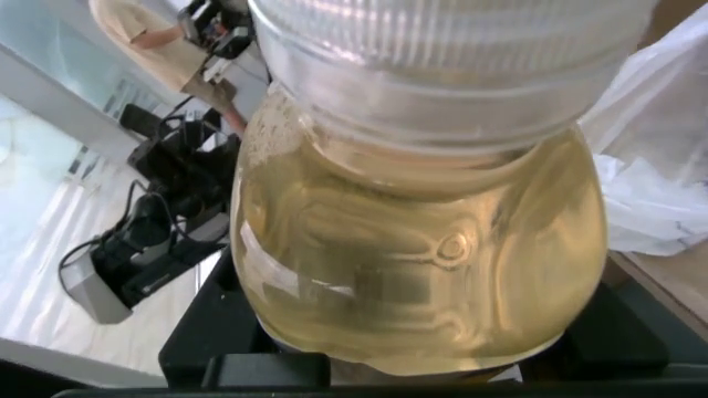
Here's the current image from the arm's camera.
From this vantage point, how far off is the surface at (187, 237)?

That's 22.3 inches.

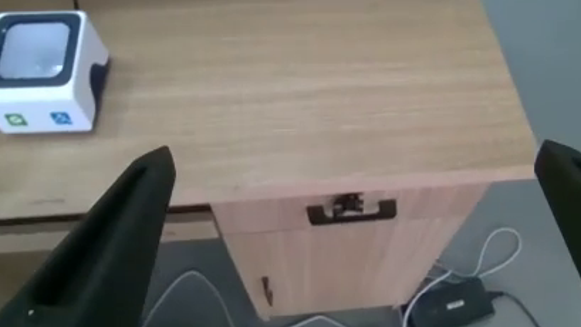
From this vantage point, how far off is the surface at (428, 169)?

That's 17.7 inches.

